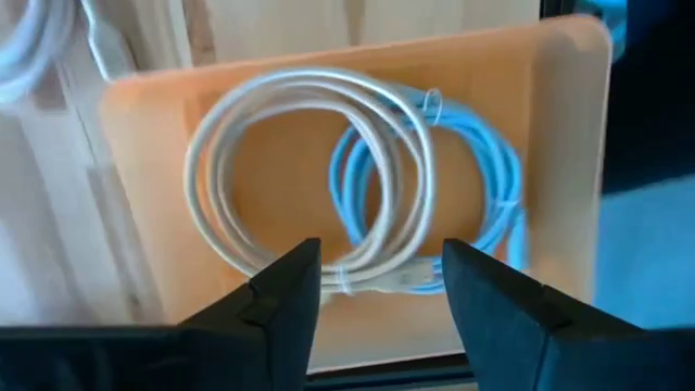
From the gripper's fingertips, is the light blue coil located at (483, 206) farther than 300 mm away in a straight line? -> No
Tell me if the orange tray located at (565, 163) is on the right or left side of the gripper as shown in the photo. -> Right
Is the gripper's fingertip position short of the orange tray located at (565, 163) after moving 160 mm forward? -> No
